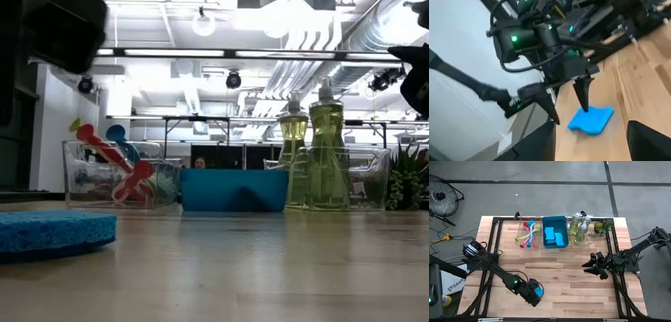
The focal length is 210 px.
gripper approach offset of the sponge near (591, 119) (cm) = 30.6
